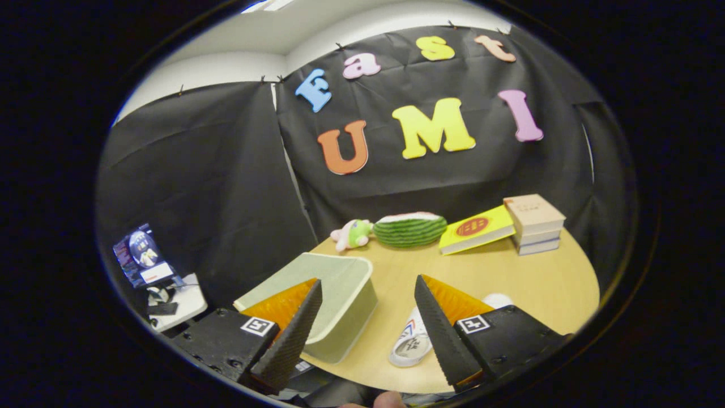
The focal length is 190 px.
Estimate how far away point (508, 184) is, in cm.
69.8
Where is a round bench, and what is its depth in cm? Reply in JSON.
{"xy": [510, 271], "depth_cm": 38.7}
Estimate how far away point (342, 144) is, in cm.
102.5
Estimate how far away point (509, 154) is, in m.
0.656
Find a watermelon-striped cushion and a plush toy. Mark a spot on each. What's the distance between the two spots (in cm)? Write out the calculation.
Watermelon-striped cushion: at (410, 229), depth ≈ 66.6 cm
Plush toy: at (353, 233), depth ≈ 79.3 cm
Gap across the image ≈ 22.2 cm
Depth gap = 79.3 - 66.6 = 12.7 cm
Distance = sqrt(gap across the image^2 + depth gap^2) = sqrt(22.2^2 + 12.7^2) = 25.6 cm
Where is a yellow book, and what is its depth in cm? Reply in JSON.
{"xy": [475, 230], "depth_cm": 56.8}
